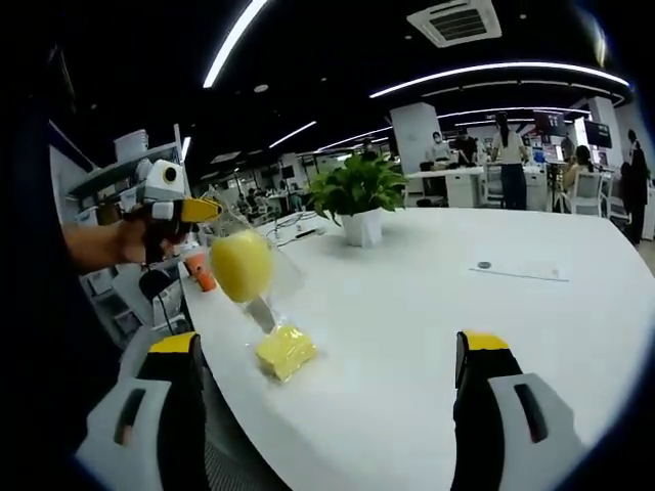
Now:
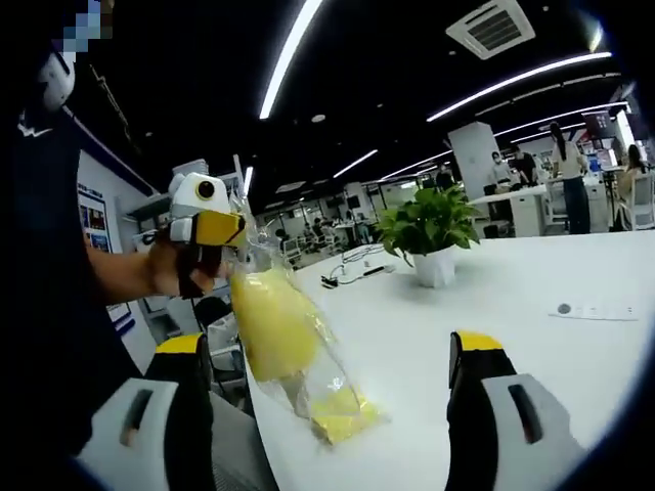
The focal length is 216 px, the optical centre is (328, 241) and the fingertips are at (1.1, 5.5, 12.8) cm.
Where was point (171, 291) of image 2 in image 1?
[137, 258]
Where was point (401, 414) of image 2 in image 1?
[337, 349]
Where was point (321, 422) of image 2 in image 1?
[269, 359]
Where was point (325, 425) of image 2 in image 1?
[272, 360]
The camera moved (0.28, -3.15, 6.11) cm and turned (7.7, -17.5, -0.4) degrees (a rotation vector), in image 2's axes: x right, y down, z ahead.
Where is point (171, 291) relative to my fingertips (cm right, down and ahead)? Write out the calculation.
Same point in image 1: (137, 258)
Lens distortion: too large to triangulate
Depth ≈ 22.2 cm
Right of the camera ≈ -20.6 cm
Down from the camera ≈ 6.4 cm
Offset = (right, down, depth) - fingertips = (-20.6, 6.4, 22.2) - (1.1, 5.5, 12.8) = (-21.7, 0.9, 9.4) cm
Would the fingertips close on that exact spot? no
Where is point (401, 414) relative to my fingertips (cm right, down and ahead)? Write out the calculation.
Same point in image 1: (337, 349)
Lens distortion: too large to triangulate
Depth ≈ 23.7 cm
Right of the camera ≈ 11.1 cm
Down from the camera ≈ 26.5 cm
Offset = (right, down, depth) - fingertips = (11.1, 26.5, 23.7) - (1.1, 5.5, 12.8) = (10.0, 21.0, 10.9) cm
Would the fingertips close on that exact spot? no
